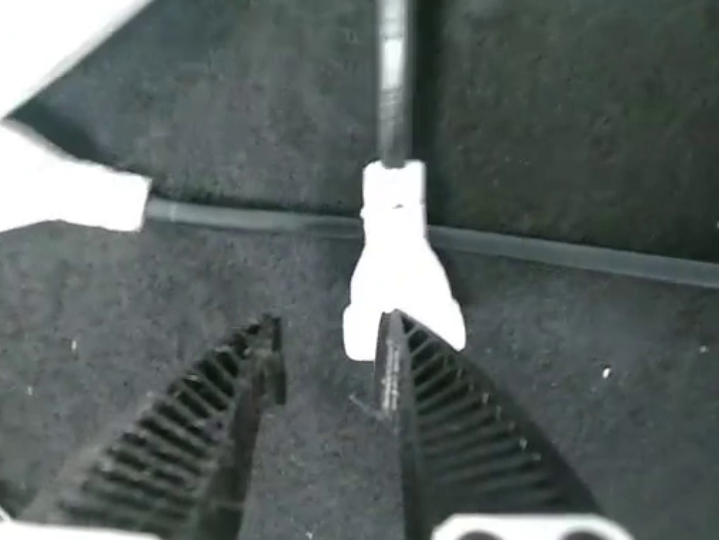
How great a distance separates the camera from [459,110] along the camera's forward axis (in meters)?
0.115

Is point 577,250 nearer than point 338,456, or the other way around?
point 577,250

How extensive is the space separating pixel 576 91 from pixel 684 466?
0.091 meters

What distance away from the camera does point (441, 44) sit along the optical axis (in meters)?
0.110

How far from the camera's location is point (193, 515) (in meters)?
0.084

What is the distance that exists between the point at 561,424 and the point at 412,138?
0.073 metres

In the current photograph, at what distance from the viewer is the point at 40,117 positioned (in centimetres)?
11.5

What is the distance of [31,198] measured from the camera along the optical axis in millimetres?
115

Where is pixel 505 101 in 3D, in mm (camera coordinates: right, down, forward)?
(26, -30, 114)

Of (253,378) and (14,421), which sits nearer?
(253,378)

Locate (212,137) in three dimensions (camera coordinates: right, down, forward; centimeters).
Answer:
(-2.7, -2.4, 11.7)

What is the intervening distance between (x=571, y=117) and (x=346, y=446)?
8.6 cm

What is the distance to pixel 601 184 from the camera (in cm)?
12.1

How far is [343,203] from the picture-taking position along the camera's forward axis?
0.403 feet

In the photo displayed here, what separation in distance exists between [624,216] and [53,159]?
106mm

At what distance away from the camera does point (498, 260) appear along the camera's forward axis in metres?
0.128

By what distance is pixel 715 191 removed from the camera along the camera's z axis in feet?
0.398

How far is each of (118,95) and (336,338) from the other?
6.4cm

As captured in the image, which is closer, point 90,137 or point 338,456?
point 90,137

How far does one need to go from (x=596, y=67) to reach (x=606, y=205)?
0.084 ft

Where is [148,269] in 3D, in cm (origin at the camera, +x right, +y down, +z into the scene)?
(-4.3, 0.0, 12.9)
